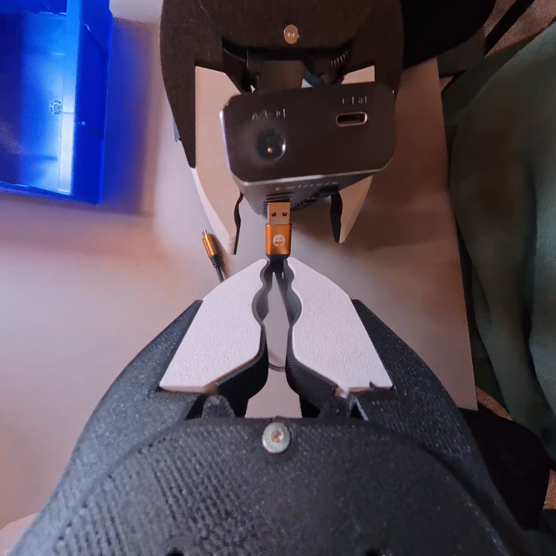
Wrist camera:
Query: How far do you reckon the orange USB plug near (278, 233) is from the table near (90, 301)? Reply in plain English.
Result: 24.5 centimetres
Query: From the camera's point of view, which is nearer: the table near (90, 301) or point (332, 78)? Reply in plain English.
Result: Going with point (332, 78).
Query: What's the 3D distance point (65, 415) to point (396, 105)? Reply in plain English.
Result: That's roughly 47.7 centimetres.
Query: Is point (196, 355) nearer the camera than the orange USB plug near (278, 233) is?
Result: Yes.
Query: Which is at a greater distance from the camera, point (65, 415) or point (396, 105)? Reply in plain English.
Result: Point (65, 415) is further.
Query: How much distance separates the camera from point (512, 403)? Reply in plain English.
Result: About 22.0 centimetres.
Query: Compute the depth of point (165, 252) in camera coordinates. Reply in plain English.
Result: Estimated at 24.5 centimetres.
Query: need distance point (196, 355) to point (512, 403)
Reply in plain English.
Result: Close to 30.3 centimetres.
